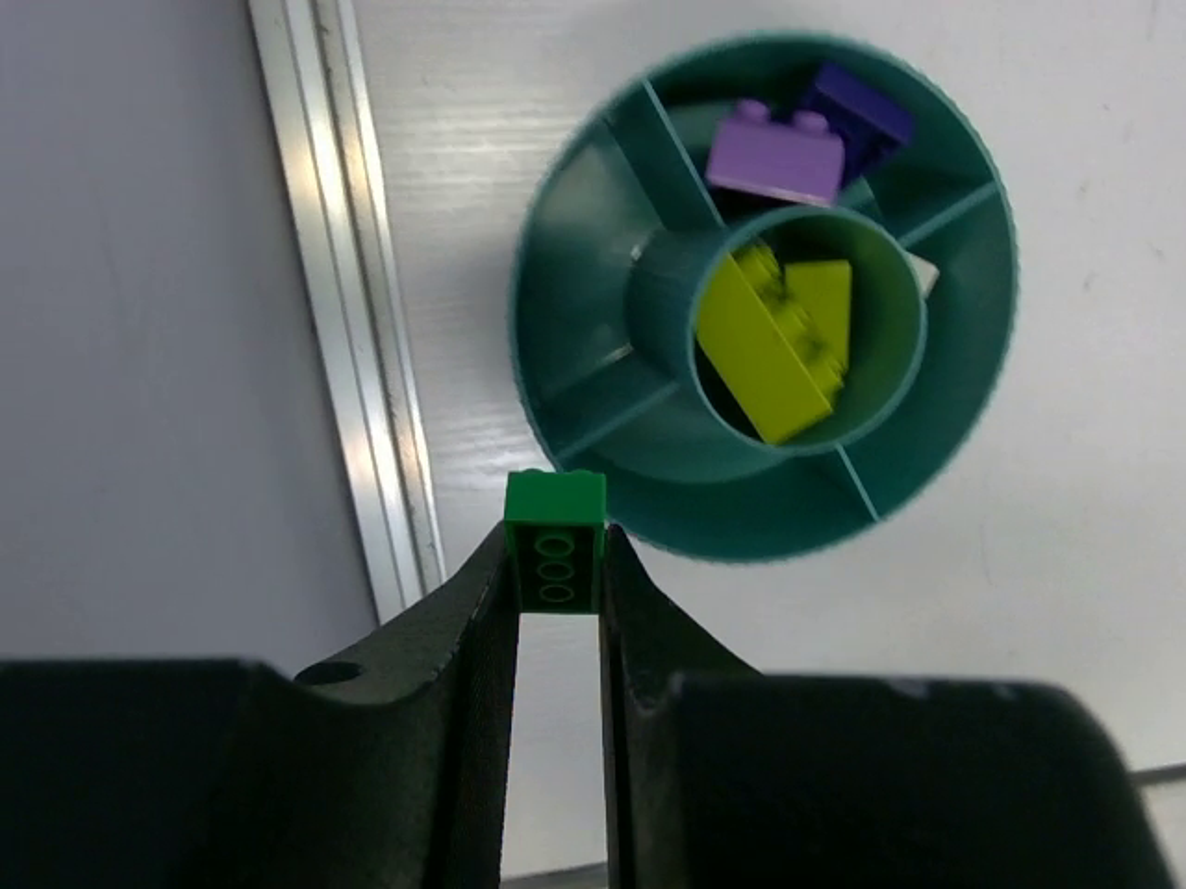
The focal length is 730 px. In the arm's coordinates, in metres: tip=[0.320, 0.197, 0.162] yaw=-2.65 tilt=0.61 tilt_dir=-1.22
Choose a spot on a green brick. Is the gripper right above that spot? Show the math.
Green brick: pixel (553, 510)
Where the gripper would land: (561, 535)
Offset right in the image ≈ -0.003 m
Offset up in the image ≈ 0.015 m
Image right, in the arm's axes = (cos(yaw), sin(yaw)) = (cos(-2.65), sin(-2.65)) = (-0.882, -0.472)
Image up, in the arm's axes = (-sin(yaw), cos(yaw)) = (0.472, -0.882)
Move = offset right · image right + offset up · image up = -0.003 · (-0.882, -0.472) + 0.015 · (0.472, -0.882) = (0.010, -0.012) m
Target = tip + move = (0.320, 0.197) + (0.010, -0.012) = (0.330, 0.185) m
Length of the move = √(0.010² + (-0.012)²) = 0.016 m
Lined up (within 0.02 m)? 0.016 < 0.02, so yes
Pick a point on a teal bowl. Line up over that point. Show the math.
Teal bowl: pixel (627, 236)
Where the gripper would land: (561, 535)
Offset right in the image ≈ 0.030 m
Offset up in the image ≈ 0.061 m
Image right, in the arm's axes = (cos(yaw), sin(yaw)) = (cos(-2.65), sin(-2.65)) = (-0.882, -0.472)
Image up, in the arm's axes = (-sin(yaw), cos(yaw)) = (0.472, -0.882)
Move = offset right · image right + offset up · image up = 0.030 · (-0.882, -0.472) + 0.061 · (0.472, -0.882) = (0.002, -0.068) m
Target = tip + move = (0.320, 0.197) + (0.002, -0.068) = (0.322, 0.129) m
Length of the move = √(0.002² + (-0.068)²) = 0.068 m
Lined up before moving (within 0.02 m)? 0.068 ≥ 0.02, so no
